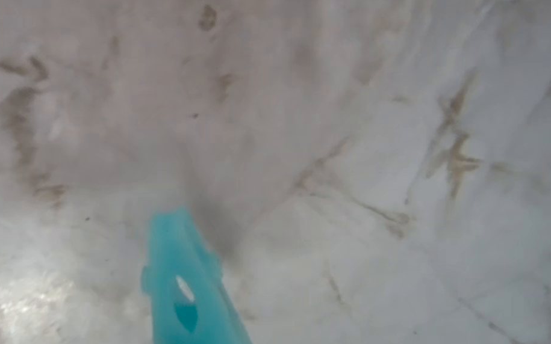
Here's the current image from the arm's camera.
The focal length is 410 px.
<question>If I'm looking through this camera, how far away is point (504,293)? Roughly is fine.</question>
<answer>6 inches.</answer>
<question>Give me the depth of point (409,261). Roughly is fine.</question>
<answer>5 inches.</answer>
<question>Length of the straight line joining point (205,242) and point (359,240)? Roughly is fine.</question>
<answer>2 inches.</answer>
<question>Which is closer to where the photo was taken from, point (205,242) or point (500,165)?</question>
<answer>Point (205,242).</answer>
